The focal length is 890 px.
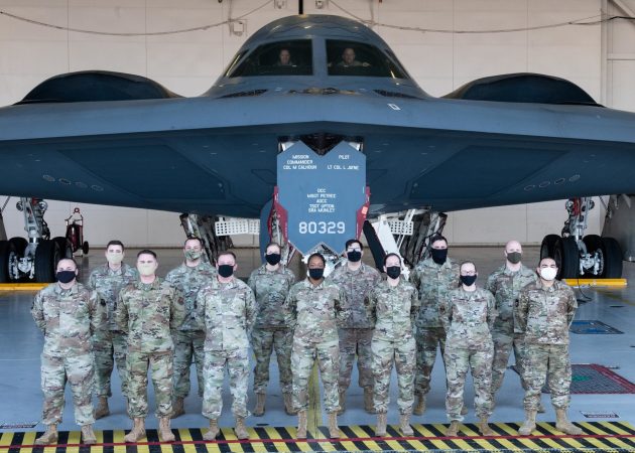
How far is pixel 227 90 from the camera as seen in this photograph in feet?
35.3

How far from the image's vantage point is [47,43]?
79.5 feet

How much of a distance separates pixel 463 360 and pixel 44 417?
10.6 feet

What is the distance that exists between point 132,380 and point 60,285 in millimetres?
912

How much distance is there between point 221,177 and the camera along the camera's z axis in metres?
10.5

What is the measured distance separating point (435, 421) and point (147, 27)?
1929 cm

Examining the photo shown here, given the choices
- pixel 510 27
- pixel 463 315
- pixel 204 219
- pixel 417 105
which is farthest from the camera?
pixel 510 27

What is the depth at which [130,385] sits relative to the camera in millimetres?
6777

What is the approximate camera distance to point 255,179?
1045 cm

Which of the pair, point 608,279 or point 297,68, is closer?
point 297,68

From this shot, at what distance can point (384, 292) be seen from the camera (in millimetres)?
7121

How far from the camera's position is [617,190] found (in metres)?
12.5

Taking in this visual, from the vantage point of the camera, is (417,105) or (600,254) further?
(600,254)

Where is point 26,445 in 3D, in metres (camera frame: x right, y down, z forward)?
(-2.16, 1.63, 6.60)

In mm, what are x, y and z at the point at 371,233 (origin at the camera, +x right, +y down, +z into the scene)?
(745, 91, 12305)

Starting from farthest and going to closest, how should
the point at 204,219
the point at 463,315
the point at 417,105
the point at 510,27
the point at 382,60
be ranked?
the point at 510,27, the point at 204,219, the point at 382,60, the point at 417,105, the point at 463,315

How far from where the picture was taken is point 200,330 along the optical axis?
24.3 ft

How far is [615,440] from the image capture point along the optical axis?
22.0ft

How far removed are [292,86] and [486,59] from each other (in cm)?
1610

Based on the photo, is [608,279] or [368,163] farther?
[608,279]

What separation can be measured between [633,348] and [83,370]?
21.4 ft

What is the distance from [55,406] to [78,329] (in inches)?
23.7

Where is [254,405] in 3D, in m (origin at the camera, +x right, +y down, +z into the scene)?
(-0.55, 1.57, 7.80)
